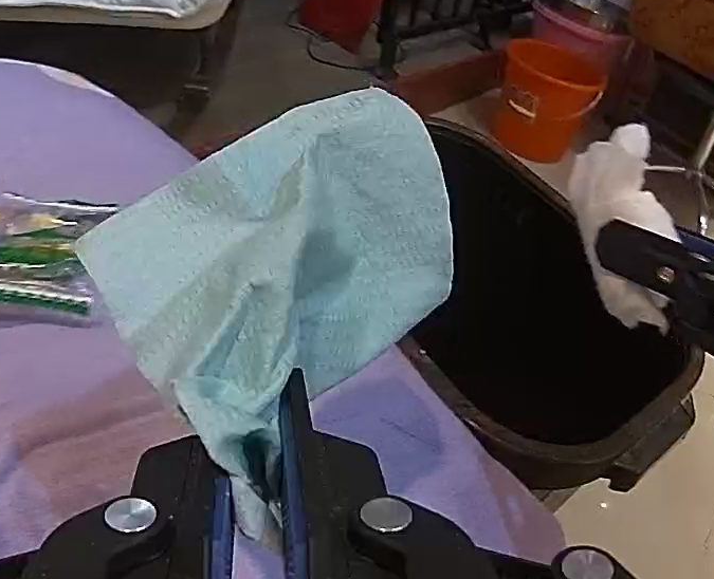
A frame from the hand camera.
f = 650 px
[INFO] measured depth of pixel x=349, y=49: 169 cm.
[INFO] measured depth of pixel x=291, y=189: 12 cm.
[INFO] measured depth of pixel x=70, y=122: 33 cm.
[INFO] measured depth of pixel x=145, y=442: 20 cm.
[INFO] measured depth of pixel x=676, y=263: 20 cm.
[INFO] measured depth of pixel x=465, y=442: 24 cm.
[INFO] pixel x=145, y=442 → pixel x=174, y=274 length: 11 cm.
